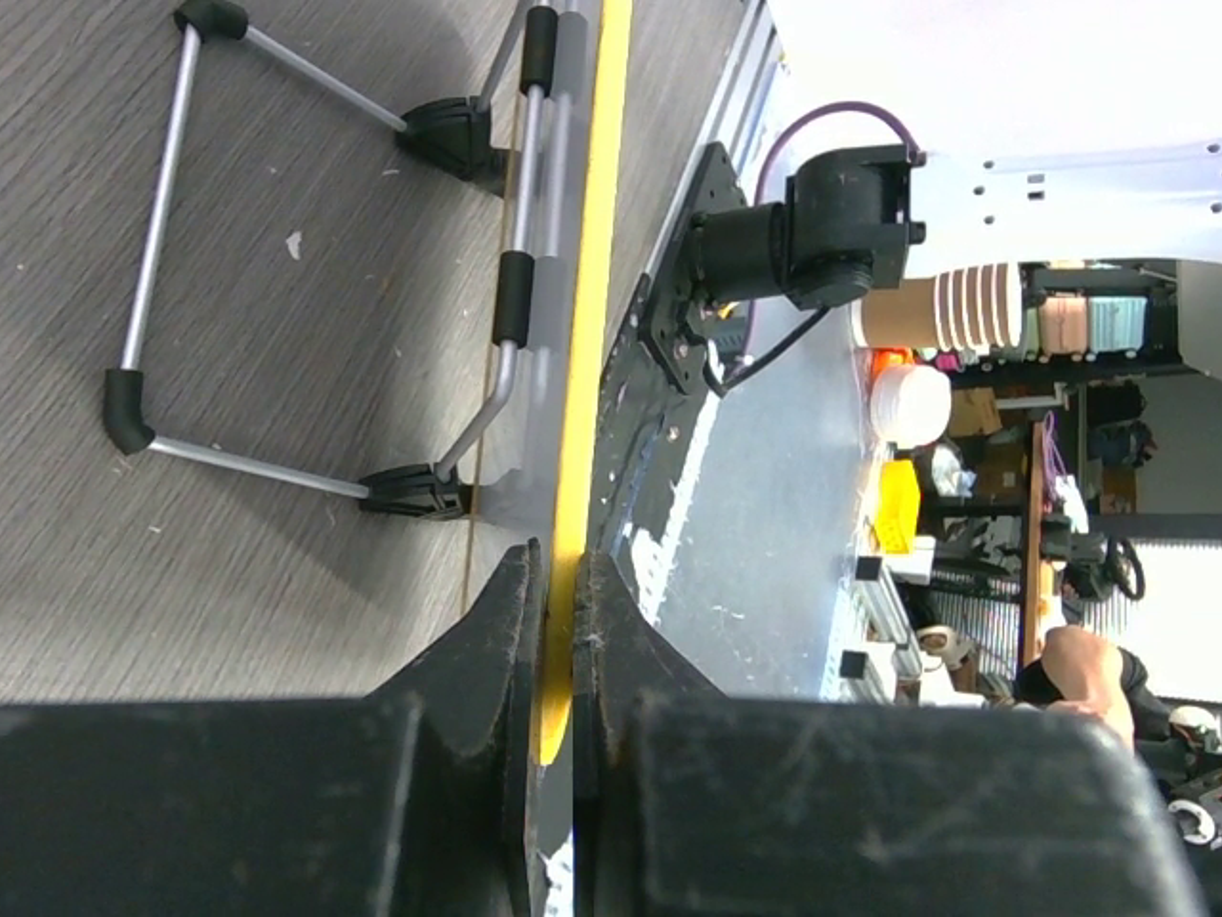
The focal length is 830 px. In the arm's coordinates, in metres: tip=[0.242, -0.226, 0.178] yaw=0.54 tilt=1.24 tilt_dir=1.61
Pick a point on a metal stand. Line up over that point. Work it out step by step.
Metal stand: pixel (443, 132)
Where the gripper would land: (104, 557)
Offset right in the picture ≈ 0.120 m
Offset up in the picture ≈ 0.180 m
Picture right, in the arm's axes = (cos(yaw), sin(yaw)) = (cos(0.54), sin(0.54)) = (0.858, 0.514)
Picture up, in the arm's axes = (-sin(yaw), cos(yaw)) = (-0.514, 0.858)
Move = offset right × picture right + offset up × picture up = 0.120 × (0.858, 0.514) + 0.180 × (-0.514, 0.858) = (0.010, 0.216) m
Target = tip + move = (0.242, -0.226) + (0.010, 0.216) = (0.252, -0.010) m
Distance to move = √(0.010² + 0.216²) = 0.216 m
Lined up to begin with (within 0.02 m)? 0.216 ≥ 0.02, so no
